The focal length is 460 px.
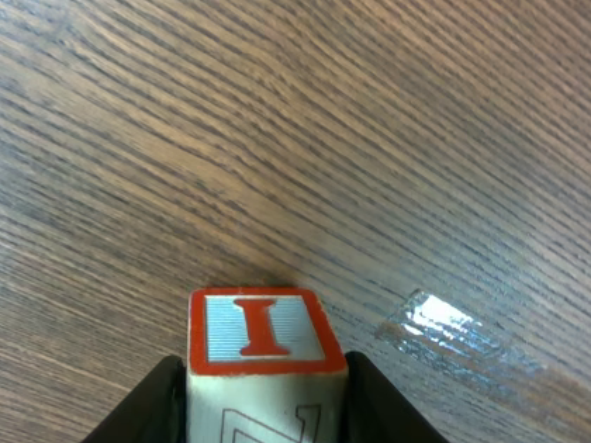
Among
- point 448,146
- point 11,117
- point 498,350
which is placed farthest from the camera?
point 498,350

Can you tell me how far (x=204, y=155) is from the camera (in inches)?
3.97

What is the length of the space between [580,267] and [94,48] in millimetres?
134

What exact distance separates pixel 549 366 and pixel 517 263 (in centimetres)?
3.7

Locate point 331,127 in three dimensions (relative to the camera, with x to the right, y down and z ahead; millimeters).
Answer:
(8, -22, 105)

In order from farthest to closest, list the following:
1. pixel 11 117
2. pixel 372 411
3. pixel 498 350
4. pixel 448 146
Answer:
pixel 498 350 → pixel 448 146 → pixel 11 117 → pixel 372 411

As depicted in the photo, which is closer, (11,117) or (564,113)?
(11,117)

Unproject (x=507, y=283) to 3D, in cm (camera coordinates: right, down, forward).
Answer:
(5.7, 1.7, 12.7)

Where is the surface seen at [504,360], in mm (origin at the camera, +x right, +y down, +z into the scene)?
(59, 40, 134)

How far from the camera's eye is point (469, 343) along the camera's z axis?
130 millimetres

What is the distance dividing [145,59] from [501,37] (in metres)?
0.08

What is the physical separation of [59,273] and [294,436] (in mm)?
63

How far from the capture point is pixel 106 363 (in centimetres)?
11.0

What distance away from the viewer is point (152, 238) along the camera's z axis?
104 mm

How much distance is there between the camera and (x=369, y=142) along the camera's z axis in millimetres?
108

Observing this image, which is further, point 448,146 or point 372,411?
point 448,146

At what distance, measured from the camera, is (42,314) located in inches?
4.08

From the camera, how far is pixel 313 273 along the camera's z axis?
114mm

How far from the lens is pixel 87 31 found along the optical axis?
0.09 metres

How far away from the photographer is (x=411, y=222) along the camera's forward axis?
116mm

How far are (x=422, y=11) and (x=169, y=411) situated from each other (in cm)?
9.6

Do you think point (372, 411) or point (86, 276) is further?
point (86, 276)

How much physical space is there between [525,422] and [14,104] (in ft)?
0.53
